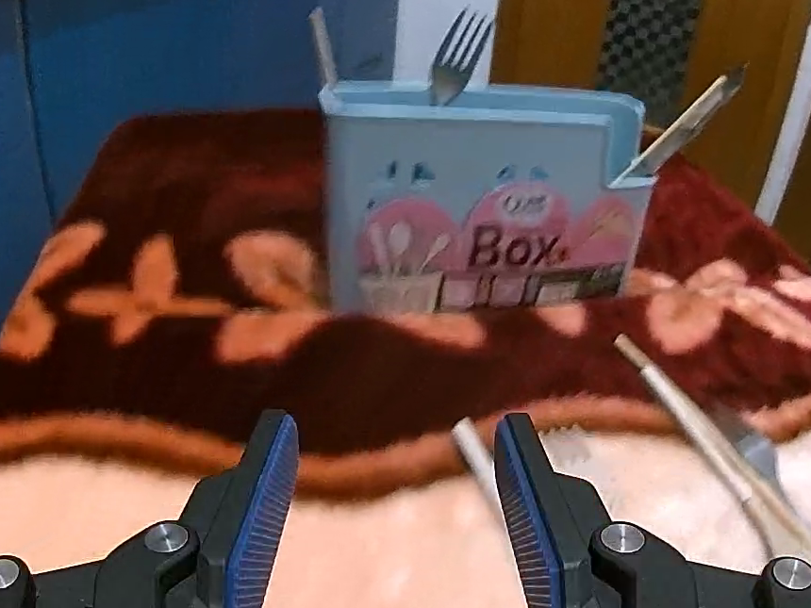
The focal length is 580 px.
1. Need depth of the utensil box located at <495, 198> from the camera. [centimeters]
About 28.9 cm from the camera.
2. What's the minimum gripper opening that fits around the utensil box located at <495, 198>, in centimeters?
My estimate is 12.8 cm.
